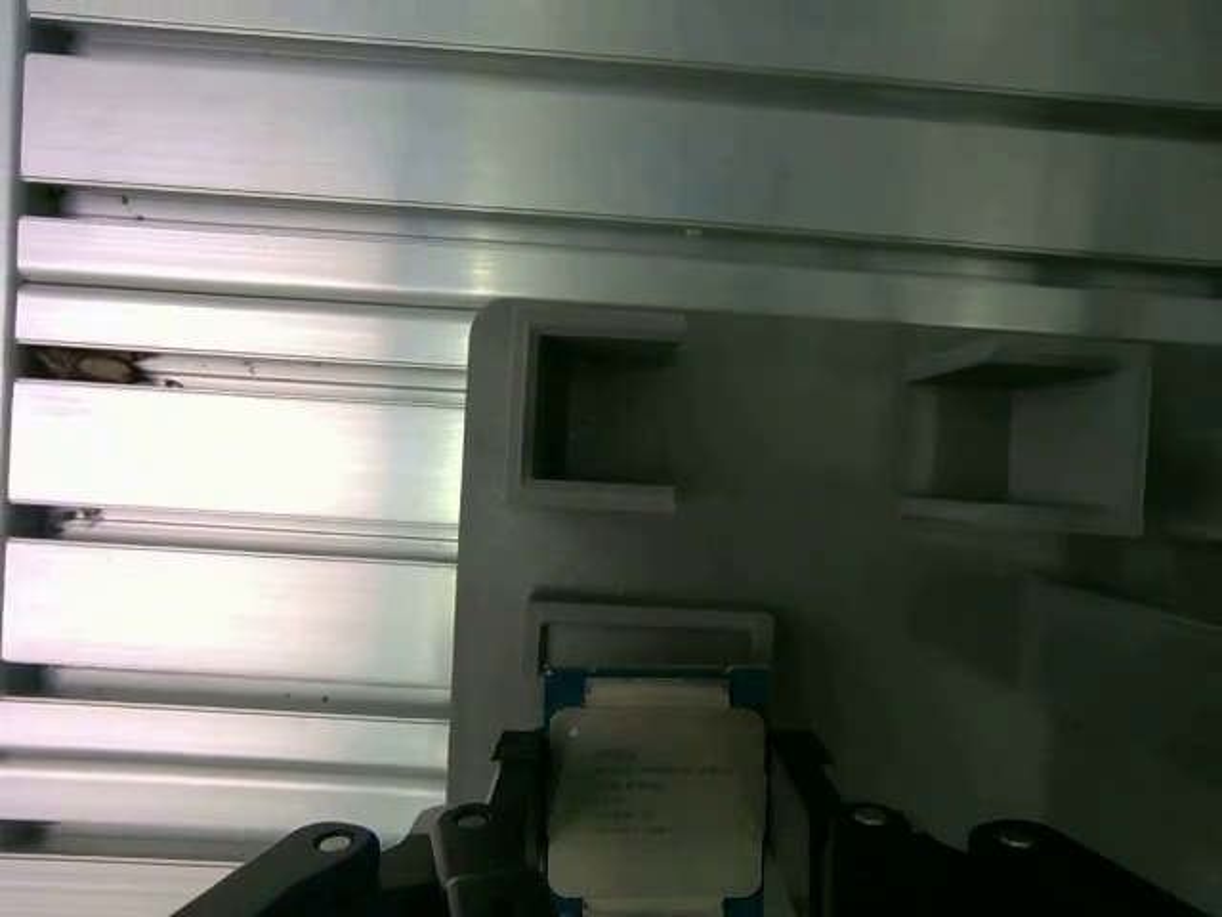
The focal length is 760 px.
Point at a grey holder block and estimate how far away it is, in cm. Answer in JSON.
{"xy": [1028, 428], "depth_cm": 17.8}
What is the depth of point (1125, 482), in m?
0.15
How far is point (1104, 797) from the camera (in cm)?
18.9
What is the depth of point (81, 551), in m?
0.18
